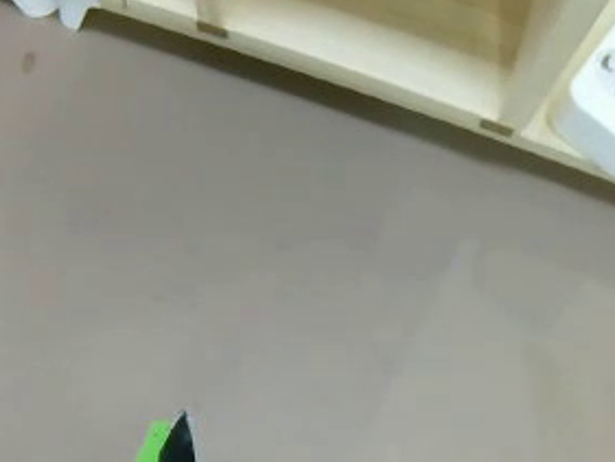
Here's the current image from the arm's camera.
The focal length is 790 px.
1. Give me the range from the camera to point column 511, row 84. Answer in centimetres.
46.1 centimetres.
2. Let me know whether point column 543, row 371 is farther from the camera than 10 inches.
Yes.
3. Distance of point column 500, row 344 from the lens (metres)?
0.500 metres.
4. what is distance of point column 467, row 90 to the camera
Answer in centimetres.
47.8 centimetres.
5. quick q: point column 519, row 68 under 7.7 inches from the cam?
No.
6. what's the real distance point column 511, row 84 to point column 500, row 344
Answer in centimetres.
16.8 centimetres.
